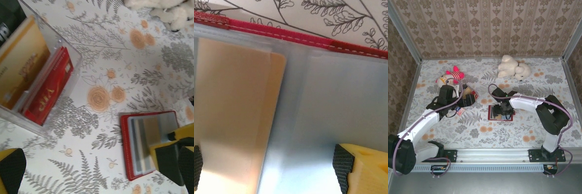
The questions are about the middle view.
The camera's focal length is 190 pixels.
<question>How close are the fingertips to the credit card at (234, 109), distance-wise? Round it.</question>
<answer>~3 cm.</answer>
